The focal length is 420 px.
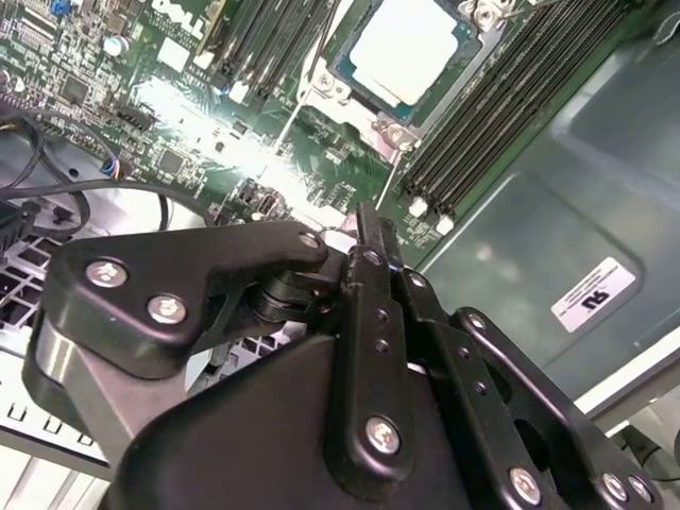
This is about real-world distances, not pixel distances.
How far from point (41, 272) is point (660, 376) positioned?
29.1 centimetres

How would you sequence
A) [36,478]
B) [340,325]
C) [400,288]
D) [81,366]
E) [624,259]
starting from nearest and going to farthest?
[81,366]
[340,325]
[400,288]
[624,259]
[36,478]

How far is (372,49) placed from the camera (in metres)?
0.207

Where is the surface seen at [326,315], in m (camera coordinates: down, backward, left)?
(0.017, -0.115, 0.003)

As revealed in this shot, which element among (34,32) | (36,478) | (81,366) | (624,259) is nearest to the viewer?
(81,366)

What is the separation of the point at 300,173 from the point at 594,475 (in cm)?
20.4

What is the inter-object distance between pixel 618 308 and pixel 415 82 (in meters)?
0.141

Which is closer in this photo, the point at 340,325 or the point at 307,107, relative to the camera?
the point at 340,325

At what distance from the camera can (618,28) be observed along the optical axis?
0.213 m

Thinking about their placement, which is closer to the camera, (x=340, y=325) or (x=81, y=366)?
(x=81, y=366)

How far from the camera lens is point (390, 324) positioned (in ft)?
0.300

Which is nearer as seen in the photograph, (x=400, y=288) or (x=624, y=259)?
(x=400, y=288)

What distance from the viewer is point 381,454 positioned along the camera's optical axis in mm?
60

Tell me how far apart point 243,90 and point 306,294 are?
0.138 m

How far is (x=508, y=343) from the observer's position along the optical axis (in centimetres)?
11.6

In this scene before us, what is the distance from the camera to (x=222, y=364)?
0.810ft

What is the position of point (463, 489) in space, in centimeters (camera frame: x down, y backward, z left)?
(3.9, -6.9, -2.1)

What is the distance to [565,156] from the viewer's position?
21.3 centimetres

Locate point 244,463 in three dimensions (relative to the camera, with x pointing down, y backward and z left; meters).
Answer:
(0.028, -0.056, 0.013)

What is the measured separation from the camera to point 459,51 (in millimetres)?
213

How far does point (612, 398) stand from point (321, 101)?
0.184m

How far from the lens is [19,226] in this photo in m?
0.203

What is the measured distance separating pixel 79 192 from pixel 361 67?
0.175m
